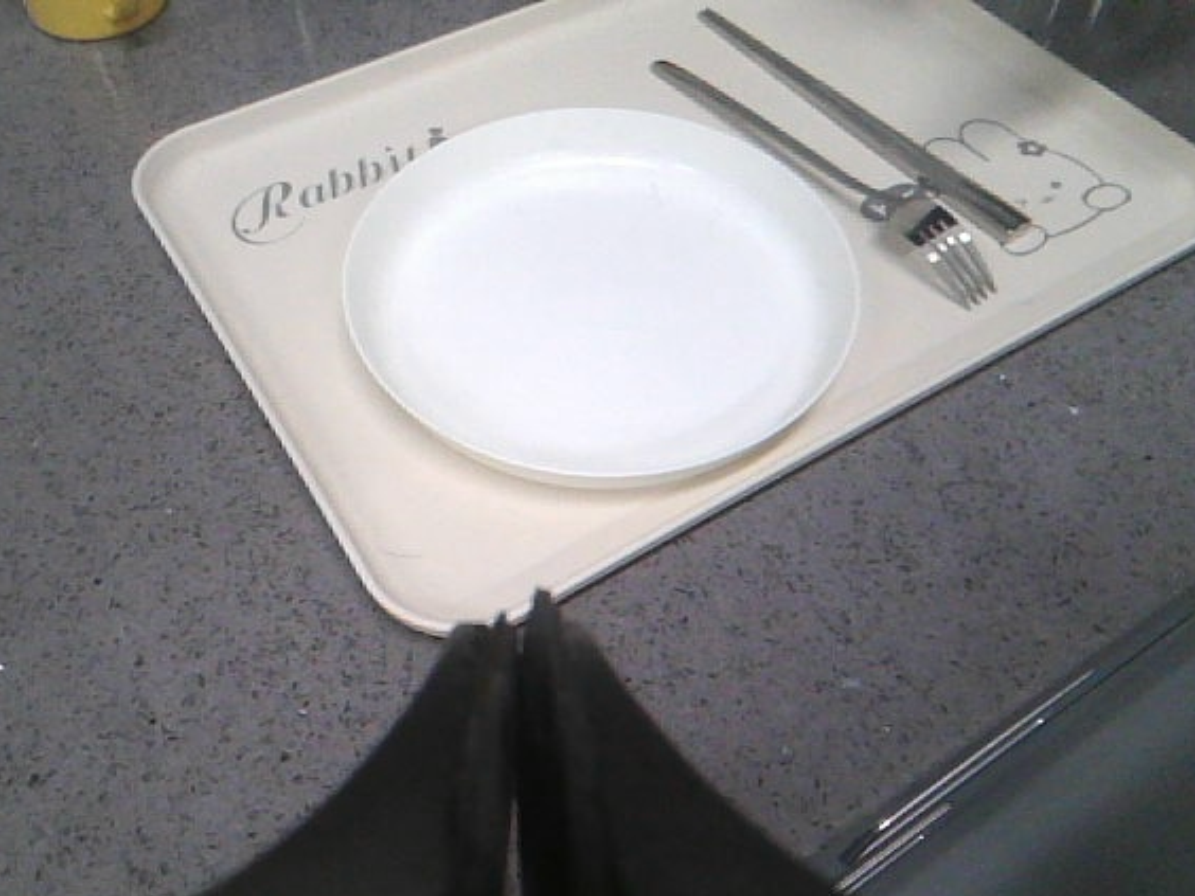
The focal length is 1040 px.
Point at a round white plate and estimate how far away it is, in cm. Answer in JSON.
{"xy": [596, 295], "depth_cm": 38.7}
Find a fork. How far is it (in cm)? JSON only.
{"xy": [926, 227], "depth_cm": 39.1}
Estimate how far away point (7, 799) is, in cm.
28.5
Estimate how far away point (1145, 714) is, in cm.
29.5
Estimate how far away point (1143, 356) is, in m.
0.37
